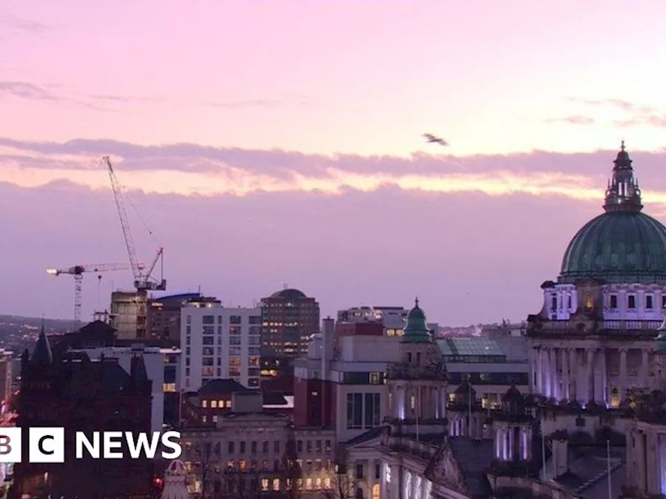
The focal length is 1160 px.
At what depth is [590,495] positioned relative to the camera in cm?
7777

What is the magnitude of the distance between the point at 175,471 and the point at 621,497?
27085 mm

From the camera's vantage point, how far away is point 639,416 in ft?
222

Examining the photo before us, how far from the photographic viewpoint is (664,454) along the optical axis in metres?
65.8

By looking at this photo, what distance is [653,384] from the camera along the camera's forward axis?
241ft

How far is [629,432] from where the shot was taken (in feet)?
226

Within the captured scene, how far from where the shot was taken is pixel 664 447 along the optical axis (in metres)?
65.9

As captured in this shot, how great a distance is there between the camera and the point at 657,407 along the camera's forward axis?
66.6 metres

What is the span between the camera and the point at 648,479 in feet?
217

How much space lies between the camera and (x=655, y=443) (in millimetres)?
66047

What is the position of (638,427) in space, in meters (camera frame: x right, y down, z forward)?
(17.90, 10.47, 67.38)

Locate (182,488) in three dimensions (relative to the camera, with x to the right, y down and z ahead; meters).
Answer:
(-9.02, 14.37, 69.92)

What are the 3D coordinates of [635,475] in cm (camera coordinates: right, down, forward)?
(1777, 1330, 6751)
